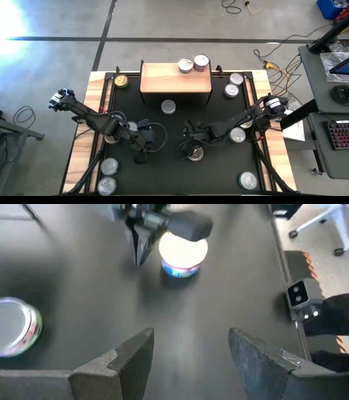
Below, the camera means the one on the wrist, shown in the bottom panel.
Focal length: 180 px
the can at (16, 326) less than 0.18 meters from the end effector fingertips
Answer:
No
